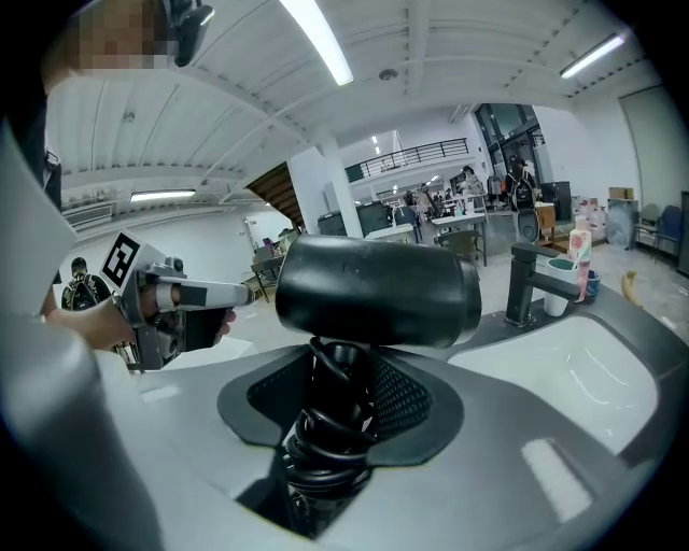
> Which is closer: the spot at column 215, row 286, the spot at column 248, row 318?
The spot at column 215, row 286
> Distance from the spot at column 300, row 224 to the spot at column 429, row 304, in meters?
5.24 m
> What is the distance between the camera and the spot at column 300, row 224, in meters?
4.91 m
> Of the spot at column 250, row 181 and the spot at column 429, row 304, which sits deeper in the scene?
The spot at column 250, row 181
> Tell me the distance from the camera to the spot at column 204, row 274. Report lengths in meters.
3.45 m
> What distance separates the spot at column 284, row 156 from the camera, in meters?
2.60 m
